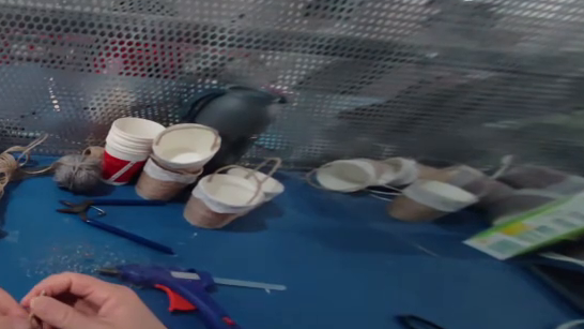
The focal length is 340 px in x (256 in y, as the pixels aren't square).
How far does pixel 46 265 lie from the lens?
316 mm

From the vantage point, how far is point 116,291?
22.3cm

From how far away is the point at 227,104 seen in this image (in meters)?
0.545

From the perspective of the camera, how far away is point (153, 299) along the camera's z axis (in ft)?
1.174

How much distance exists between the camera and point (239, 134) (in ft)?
1.867

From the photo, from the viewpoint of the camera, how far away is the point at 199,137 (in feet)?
1.824

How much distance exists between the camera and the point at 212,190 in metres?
0.529

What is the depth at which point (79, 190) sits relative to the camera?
17.88 inches

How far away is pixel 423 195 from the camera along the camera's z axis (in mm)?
780
